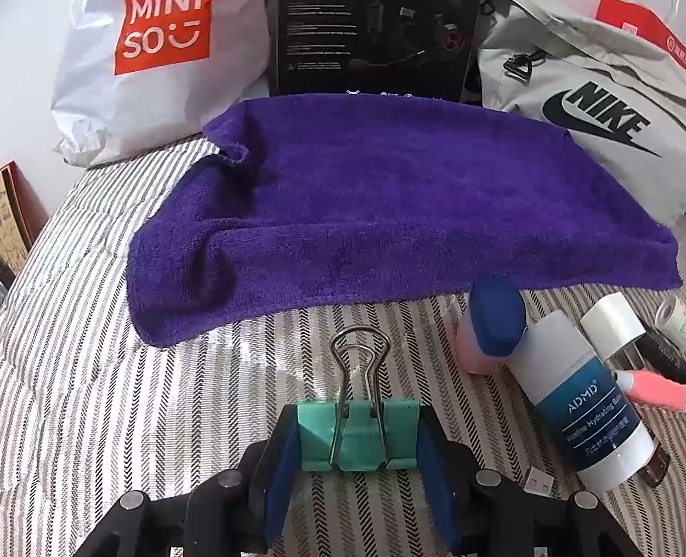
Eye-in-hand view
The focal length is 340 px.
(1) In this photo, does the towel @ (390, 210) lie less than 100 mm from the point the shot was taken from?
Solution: no
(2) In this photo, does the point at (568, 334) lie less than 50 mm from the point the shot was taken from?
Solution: no
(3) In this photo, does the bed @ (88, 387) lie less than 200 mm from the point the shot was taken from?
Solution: yes
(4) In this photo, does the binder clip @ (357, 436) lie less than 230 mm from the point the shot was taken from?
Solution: yes
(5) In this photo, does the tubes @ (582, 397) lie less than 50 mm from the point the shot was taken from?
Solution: no
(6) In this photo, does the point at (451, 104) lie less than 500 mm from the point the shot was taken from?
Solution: yes
